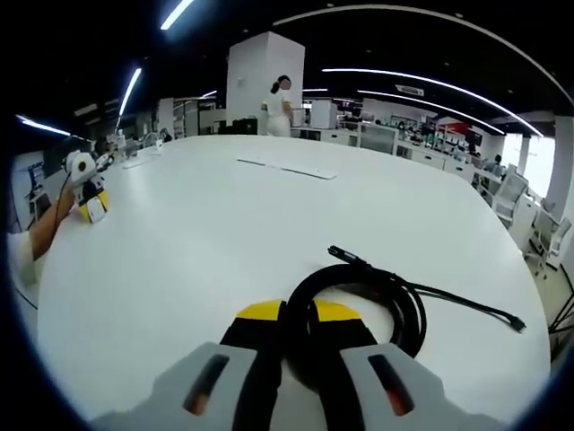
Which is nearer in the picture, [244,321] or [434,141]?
[244,321]

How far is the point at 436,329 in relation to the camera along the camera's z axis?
95 millimetres

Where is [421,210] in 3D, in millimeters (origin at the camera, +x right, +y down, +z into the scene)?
(213, -16, 278)

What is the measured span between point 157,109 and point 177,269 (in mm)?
6682

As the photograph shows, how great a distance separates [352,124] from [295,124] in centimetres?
173.6

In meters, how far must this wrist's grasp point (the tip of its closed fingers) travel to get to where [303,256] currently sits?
0.050

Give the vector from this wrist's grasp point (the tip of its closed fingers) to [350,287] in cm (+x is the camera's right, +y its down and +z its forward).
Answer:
(3.0, -0.2, 1.0)

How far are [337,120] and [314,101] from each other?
1.564ft

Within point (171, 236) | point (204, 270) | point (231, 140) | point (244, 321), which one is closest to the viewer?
point (244, 321)

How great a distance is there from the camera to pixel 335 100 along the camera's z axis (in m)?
4.681

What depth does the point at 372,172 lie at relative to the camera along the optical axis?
0.457 m

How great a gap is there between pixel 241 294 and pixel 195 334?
0.047 m

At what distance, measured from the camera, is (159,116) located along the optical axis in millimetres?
4097

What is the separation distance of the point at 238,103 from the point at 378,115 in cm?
412.6

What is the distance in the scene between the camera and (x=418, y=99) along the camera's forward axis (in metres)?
3.943

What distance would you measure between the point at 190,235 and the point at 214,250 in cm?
4.5

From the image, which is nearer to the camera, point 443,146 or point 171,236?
point 171,236

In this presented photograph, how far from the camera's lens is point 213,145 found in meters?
0.834

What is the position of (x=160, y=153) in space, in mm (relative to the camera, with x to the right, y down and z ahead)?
(-727, -348, 765)

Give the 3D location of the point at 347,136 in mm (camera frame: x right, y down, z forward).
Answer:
(635, -1051, 2195)

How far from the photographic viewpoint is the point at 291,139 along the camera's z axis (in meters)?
0.983

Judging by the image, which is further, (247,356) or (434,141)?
(434,141)

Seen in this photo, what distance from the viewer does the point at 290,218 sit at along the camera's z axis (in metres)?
0.233

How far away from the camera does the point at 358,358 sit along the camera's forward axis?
0.054 metres

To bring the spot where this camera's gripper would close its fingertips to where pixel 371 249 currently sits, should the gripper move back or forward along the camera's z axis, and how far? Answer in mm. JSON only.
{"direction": "forward", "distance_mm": 57}

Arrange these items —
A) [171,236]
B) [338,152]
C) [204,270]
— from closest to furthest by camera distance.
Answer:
[204,270], [171,236], [338,152]

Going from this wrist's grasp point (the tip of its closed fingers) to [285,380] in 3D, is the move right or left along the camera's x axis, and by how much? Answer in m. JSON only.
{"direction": "left", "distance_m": 0.018}
